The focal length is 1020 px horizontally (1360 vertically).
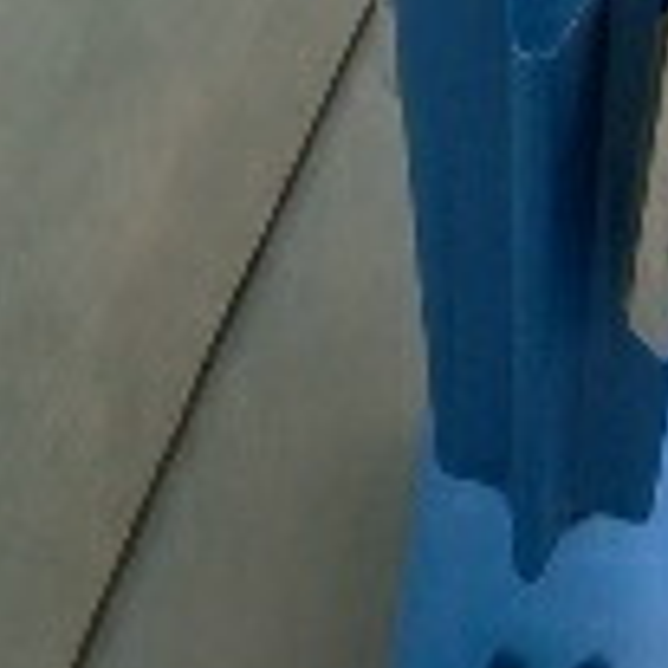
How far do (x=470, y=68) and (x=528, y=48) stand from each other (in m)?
0.02

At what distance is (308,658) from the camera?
32.9 cm

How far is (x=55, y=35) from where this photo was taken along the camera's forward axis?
0.38 metres

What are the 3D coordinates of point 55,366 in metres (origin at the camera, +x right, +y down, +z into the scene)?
(-0.091, 0.008, 0.355)

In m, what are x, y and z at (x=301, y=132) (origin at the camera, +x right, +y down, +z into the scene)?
(-0.012, -0.063, 0.433)

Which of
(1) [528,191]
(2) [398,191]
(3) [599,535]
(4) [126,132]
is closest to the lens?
(1) [528,191]

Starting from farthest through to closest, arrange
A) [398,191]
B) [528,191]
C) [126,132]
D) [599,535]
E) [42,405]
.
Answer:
[398,191] > [126,132] > [42,405] > [599,535] > [528,191]

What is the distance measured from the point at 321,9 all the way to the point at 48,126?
0.439 ft

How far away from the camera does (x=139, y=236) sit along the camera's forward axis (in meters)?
0.38

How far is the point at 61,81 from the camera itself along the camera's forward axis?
37.5cm

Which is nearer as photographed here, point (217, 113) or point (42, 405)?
point (42, 405)

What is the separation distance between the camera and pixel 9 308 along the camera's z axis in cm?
35.0

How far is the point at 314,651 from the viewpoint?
0.33 meters

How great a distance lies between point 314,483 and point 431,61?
24.0cm

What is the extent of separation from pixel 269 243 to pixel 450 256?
278 mm

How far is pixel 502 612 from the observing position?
26.7cm

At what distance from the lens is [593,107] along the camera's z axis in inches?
4.76

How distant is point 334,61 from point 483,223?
32.3 cm

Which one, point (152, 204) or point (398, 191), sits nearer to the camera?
point (152, 204)

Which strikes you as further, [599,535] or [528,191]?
[599,535]

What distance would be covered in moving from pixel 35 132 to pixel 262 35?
104 millimetres

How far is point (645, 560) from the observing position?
0.26m

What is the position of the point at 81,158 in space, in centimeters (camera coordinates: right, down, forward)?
(-8.7, -4.6, 37.3)
